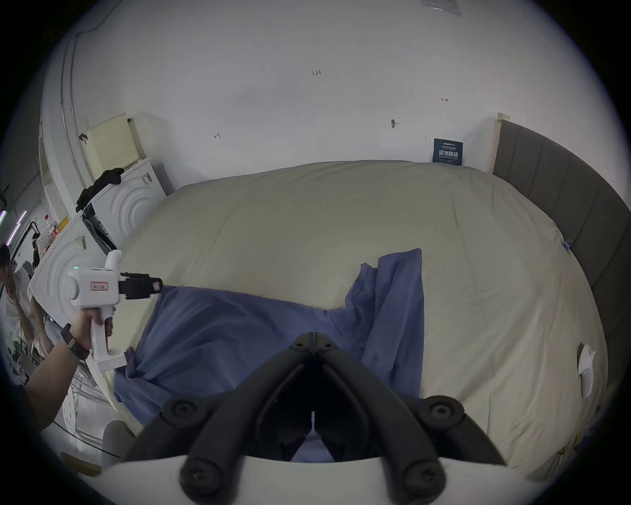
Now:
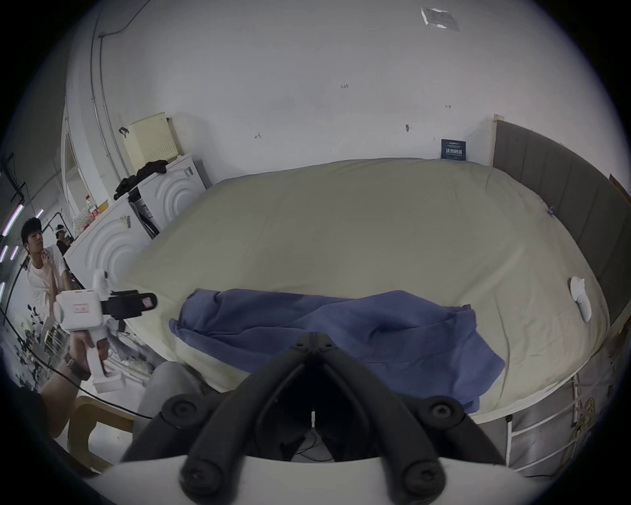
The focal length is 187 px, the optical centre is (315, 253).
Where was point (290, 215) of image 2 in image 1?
[226, 252]
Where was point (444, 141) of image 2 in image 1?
[437, 141]
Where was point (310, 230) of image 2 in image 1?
[242, 284]
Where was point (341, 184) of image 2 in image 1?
[300, 202]
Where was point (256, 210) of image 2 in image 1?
[194, 238]
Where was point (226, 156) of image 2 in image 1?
[186, 160]
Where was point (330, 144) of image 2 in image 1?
[299, 144]
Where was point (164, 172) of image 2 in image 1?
[118, 182]
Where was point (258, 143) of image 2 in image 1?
[218, 143]
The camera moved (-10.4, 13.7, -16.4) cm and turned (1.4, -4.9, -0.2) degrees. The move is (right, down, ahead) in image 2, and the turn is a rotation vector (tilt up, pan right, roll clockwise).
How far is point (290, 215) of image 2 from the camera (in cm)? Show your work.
Same point in image 1: (226, 252)
Lens distortion: too large to triangulate
Depth ~ 62.4 cm
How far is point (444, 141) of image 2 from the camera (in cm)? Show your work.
Same point in image 1: (437, 141)
Lens distortion: too large to triangulate
Depth ~ 82.9 cm
